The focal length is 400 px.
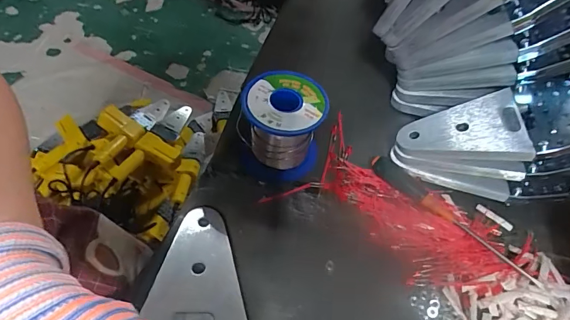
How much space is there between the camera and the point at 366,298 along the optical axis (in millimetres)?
281

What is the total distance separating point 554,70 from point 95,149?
968 millimetres

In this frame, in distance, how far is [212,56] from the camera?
168.6 cm

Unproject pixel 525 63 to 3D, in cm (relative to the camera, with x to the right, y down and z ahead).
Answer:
(19.4, -7.8, 32.2)

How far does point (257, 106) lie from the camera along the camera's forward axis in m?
0.30

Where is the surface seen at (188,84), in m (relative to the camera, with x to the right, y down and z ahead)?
(-0.367, -0.289, 1.520)

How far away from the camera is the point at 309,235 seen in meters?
0.31

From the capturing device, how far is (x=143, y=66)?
5.260 feet

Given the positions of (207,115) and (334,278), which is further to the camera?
(207,115)

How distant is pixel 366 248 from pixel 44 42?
1.77 m

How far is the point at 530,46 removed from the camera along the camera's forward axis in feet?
1.01

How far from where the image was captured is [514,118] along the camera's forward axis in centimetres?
30.6

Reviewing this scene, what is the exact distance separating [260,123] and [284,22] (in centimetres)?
24.5

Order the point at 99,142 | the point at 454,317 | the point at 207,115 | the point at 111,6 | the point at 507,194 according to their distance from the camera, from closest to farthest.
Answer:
the point at 454,317
the point at 507,194
the point at 99,142
the point at 207,115
the point at 111,6

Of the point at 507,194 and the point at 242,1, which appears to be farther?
the point at 242,1

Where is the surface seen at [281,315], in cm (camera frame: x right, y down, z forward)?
(-0.3, 10.5, 26.9)

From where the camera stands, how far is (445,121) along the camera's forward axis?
12.87 inches

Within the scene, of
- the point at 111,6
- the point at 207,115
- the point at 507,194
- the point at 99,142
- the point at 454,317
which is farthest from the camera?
the point at 111,6

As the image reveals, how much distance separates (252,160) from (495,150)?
0.19 metres

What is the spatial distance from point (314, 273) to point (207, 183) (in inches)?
4.40

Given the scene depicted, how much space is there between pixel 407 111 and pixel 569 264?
0.18m

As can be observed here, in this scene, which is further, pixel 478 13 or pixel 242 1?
pixel 242 1

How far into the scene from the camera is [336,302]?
10.97 inches
